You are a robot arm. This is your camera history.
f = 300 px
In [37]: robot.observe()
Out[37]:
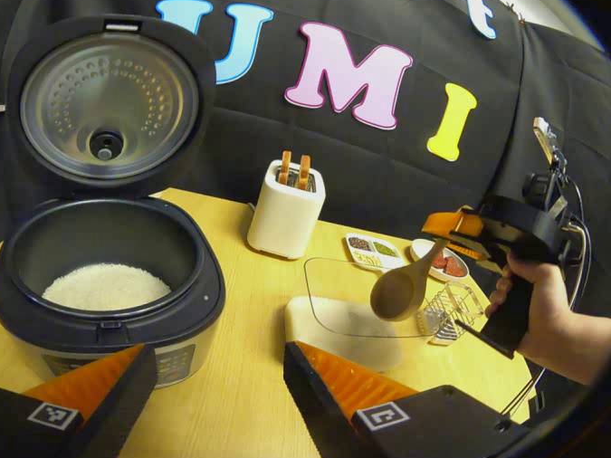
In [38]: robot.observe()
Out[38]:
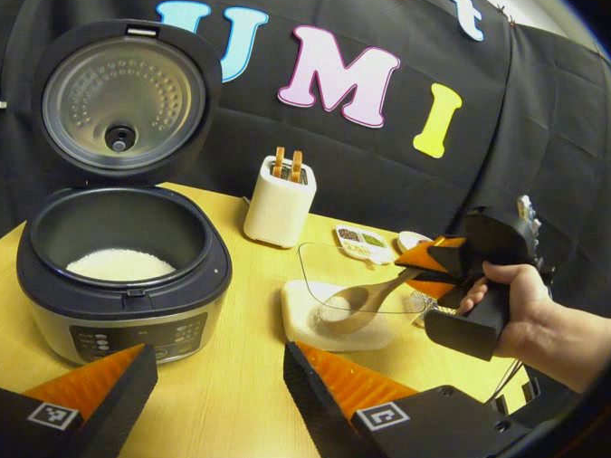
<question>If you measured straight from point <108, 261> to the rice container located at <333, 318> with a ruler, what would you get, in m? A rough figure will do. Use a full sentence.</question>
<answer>The vector from point <108, 261> to the rice container located at <333, 318> has a length of 0.31 meters.</answer>
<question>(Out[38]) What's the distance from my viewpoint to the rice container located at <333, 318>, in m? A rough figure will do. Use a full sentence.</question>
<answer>In camera coordinates, the rice container located at <333, 318> has a depth of 0.36 meters.</answer>
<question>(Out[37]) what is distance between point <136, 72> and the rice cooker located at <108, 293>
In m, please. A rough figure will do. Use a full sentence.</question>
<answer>A string stretched from point <136, 72> to the rice cooker located at <108, 293> would measure 0.29 meters.</answer>
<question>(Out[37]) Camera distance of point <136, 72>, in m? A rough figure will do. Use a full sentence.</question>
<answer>Point <136, 72> appears at a camera distance of 0.21 meters.</answer>
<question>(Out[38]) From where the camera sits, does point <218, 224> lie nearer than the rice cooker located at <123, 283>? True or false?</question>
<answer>False</answer>
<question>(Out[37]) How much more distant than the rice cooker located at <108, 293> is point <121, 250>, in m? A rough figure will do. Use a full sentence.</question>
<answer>The camera's distance to point <121, 250> is greater than its distance to the rice cooker located at <108, 293> by 0.04 meters.</answer>
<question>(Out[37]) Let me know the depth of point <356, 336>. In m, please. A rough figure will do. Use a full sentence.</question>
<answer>The distance between the lens and point <356, 336> is 0.40 meters.</answer>
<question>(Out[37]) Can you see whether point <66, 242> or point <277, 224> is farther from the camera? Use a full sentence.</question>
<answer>Between point <66, 242> and point <277, 224>, the one lying at greater depth is point <277, 224>.</answer>
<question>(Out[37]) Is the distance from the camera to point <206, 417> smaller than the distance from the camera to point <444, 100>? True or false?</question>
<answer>True</answer>
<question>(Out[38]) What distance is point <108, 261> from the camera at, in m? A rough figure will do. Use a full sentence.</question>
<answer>In camera coordinates, point <108, 261> has a depth of 0.32 meters.</answer>
